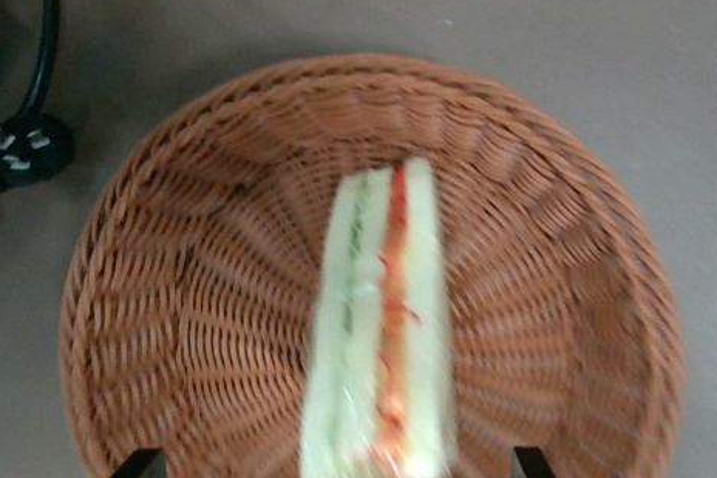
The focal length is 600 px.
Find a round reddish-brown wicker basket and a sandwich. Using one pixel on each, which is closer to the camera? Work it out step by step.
Round reddish-brown wicker basket: pixel (203, 302), depth ≈ 32.1 cm
Sandwich: pixel (385, 339), depth ≈ 22.5 cm
Compare the depths: 22.5 < 32.1
Answer: sandwich
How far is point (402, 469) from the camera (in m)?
0.20
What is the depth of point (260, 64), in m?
0.32
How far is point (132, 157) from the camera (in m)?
0.27
